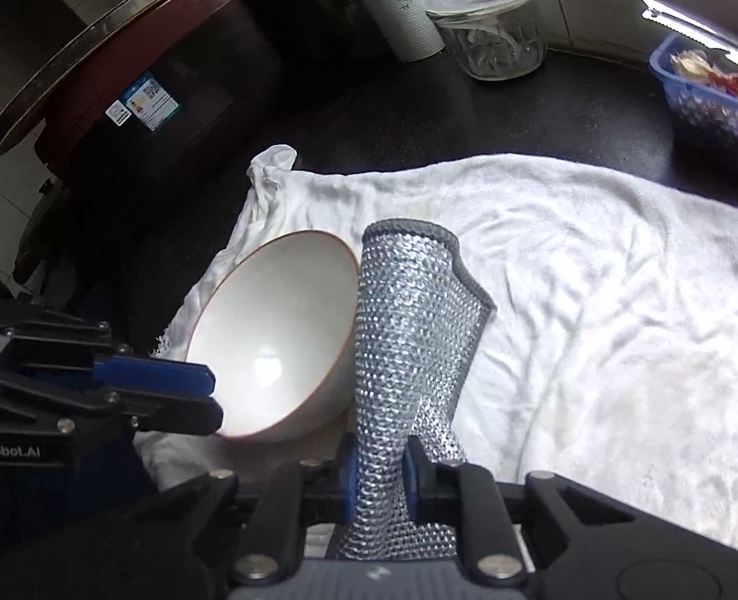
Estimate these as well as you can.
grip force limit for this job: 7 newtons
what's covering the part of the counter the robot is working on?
a wrinkled white cloth

How much distance separates the camera from the point at <248, 115>? Answer in a sentence.
The point at <248, 115> sits about 48.2 centimeters away.

Which of the point at <572, 354> and the bowl at <273, 342> is at the greater distance from the camera? Tell me briefly.
Probably the bowl at <273, 342>.

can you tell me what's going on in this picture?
a gripper holds a silvery mesh cloth beside a tilted white bowl on a white cloth, with another gripper reaching in from the left.

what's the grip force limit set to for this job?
the grip force limit is 7 newtons.

Give the depth of the point at <477, 235> relative to the camera. Answer in a sentence.
Its depth is about 23.9 centimeters.

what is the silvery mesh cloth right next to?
it's right next to the white bowl with the brown rim.

Distance of the point at <344, 83> from the lens? Tell me briefly.
46.9 centimeters or so.

